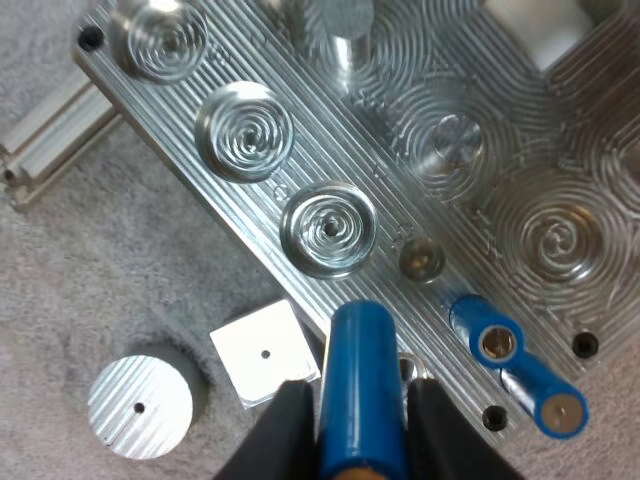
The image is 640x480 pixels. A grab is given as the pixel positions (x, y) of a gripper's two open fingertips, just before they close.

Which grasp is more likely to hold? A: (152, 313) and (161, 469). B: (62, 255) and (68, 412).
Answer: A

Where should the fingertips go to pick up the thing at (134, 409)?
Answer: [[107, 340], [204, 444]]

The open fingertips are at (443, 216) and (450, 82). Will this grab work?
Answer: Yes

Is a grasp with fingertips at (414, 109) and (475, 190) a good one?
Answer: Yes

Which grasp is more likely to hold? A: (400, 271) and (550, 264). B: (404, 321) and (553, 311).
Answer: B

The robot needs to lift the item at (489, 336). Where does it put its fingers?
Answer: [[441, 365], [513, 286]]

